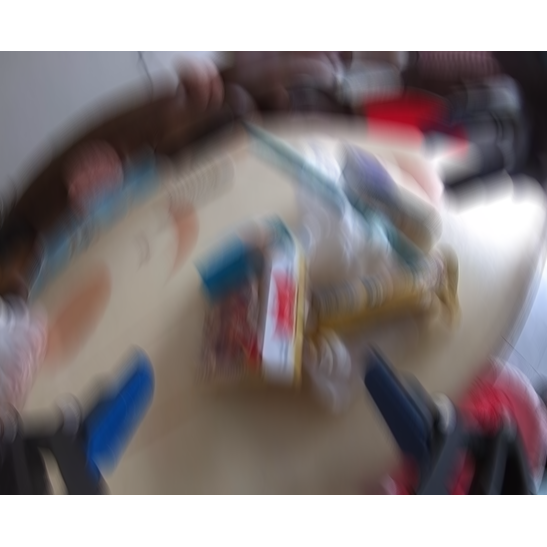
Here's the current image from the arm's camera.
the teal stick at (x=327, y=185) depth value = 0.188 m
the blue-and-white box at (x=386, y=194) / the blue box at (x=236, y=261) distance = 0.122 m
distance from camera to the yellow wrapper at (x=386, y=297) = 0.134 m
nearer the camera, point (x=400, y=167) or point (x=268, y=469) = point (x=268, y=469)
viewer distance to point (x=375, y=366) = 0.100 m
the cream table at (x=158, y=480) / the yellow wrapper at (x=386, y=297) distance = 0.196 m
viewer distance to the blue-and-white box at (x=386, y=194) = 0.176 m
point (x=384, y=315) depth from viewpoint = 0.137 m
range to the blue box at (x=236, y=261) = 0.150 m
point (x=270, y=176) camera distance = 0.396 m
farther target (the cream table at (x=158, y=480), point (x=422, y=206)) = point (x=422, y=206)
